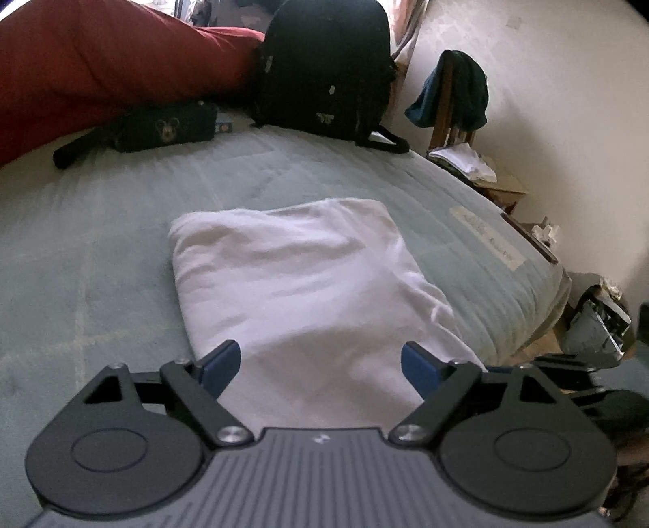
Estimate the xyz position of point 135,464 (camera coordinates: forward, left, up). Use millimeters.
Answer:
(45, 38, -39)

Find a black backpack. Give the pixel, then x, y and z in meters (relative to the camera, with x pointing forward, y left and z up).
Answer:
(324, 65), at (0.599, -0.008, 0.494)

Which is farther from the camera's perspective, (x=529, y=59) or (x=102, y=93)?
(x=529, y=59)

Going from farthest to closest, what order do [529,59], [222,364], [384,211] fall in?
[529,59] → [384,211] → [222,364]

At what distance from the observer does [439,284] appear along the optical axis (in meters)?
0.323

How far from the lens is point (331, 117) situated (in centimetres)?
66.0

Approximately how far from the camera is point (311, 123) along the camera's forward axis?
67.0cm

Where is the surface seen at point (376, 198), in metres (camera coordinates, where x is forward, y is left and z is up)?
(0.451, -0.084, 0.116)

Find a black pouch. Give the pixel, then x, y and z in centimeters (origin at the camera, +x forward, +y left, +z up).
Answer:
(162,127), at (47.7, 30.4, 28.0)

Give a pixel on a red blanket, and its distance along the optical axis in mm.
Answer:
(101, 77), 467 mm

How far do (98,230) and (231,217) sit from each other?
0.547ft

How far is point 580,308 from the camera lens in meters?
1.060

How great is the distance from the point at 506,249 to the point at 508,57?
4.648ft

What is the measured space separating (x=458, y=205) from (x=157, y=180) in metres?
0.517

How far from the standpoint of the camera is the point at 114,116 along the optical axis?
0.572 meters

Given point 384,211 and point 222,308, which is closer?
point 222,308

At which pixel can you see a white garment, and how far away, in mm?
[299, 276], 241 mm

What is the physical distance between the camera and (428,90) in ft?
3.523

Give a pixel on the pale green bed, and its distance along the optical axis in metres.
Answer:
(101, 252), 0.251 metres

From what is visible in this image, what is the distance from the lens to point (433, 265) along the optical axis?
13.75 inches

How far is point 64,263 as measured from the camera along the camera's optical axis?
22.7 cm

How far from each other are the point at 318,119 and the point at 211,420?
72.3 cm
